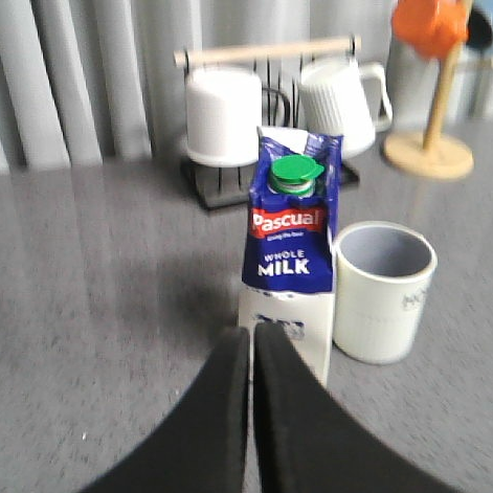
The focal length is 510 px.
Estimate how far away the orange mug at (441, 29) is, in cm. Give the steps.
Actual span: about 9.1 cm
Edges: (394, 29), (467, 29)
Span in the image = 467 - 394 = 73 px
Distance = focal length * actual span / span in the image = 510 * 9.1 / 73 = 63.6 cm
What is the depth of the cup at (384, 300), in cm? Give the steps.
Actual span: about 12.4 cm
Edges: (383, 363), (386, 222)
Span in the image = sqrt((386 - 383)^2 + (363 - 222)^2) = 141 px
Distance = focal length * actual span / span in the image = 510 * 12.4 / 141 = 44.9 cm
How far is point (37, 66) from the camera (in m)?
0.642
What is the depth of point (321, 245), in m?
0.349
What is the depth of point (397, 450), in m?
0.383
